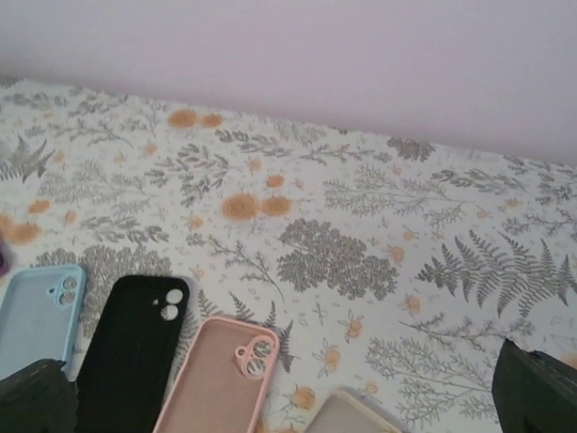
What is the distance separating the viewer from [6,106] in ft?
2.128

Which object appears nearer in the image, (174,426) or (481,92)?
(174,426)

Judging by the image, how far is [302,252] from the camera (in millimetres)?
476

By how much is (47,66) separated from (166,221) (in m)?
0.358

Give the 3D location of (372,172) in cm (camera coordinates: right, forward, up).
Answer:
(10.0, 54.7, 5.2)

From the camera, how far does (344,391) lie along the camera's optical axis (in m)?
0.385

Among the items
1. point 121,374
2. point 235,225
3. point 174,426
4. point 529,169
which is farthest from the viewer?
point 529,169

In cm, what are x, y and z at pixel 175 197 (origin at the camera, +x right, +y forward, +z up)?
(-13.0, 53.0, 2.2)

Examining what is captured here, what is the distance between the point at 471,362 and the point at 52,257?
0.425 metres

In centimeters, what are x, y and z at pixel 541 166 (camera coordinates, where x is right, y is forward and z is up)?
(30.1, 54.7, 6.0)

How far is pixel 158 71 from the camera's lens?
0.620 metres

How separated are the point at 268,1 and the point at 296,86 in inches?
4.27

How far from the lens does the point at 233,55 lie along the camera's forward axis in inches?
22.28

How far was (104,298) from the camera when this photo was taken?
448 millimetres

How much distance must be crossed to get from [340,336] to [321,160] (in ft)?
0.749

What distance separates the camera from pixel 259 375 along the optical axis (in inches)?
15.46

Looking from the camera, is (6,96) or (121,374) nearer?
(121,374)

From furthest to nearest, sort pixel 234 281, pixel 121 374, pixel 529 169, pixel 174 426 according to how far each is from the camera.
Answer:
pixel 529 169 → pixel 234 281 → pixel 121 374 → pixel 174 426

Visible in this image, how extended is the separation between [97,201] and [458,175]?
1.386ft

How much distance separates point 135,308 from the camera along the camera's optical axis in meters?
0.436

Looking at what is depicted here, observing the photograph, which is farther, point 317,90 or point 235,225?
point 317,90

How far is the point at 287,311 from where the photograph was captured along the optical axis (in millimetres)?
434

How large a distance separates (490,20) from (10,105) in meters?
0.630
